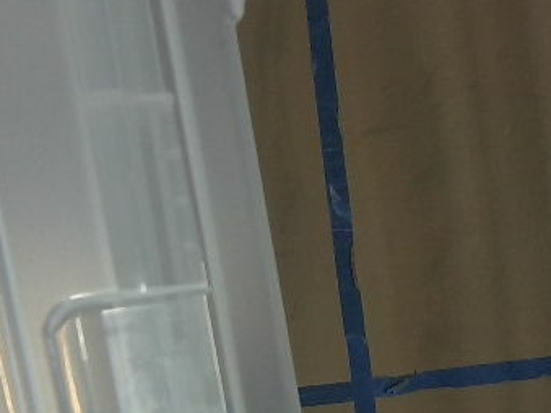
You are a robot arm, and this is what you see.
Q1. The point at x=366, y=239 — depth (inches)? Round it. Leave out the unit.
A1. 14

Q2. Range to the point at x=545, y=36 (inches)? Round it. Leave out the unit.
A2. 13

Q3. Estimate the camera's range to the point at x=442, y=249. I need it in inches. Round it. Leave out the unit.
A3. 14

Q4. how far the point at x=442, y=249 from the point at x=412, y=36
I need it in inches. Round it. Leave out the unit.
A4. 4

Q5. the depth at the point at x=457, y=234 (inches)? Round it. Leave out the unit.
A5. 14

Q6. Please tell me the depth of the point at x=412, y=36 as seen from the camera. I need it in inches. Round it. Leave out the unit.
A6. 13

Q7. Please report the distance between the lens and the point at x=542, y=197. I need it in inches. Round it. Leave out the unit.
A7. 13

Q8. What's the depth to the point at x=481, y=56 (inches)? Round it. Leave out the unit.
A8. 13

